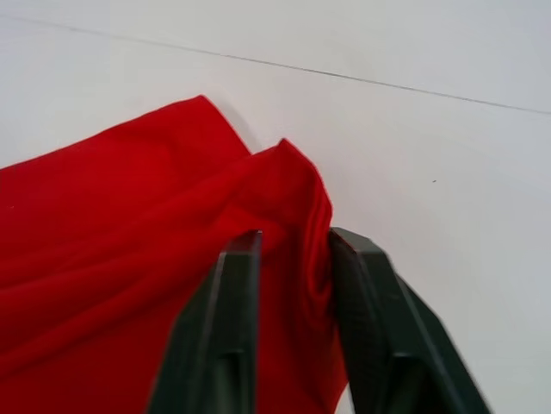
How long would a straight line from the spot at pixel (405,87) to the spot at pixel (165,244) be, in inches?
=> 5.7 in
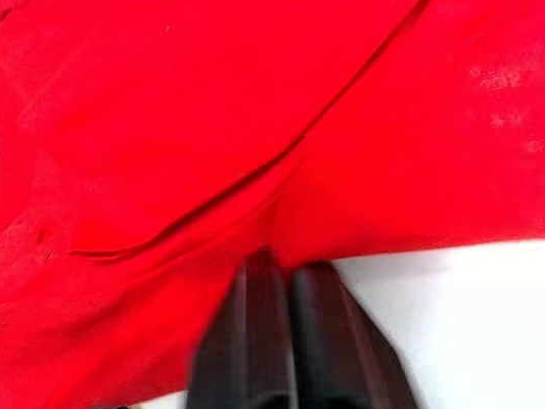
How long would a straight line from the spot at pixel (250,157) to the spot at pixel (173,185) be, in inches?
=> 0.9 in
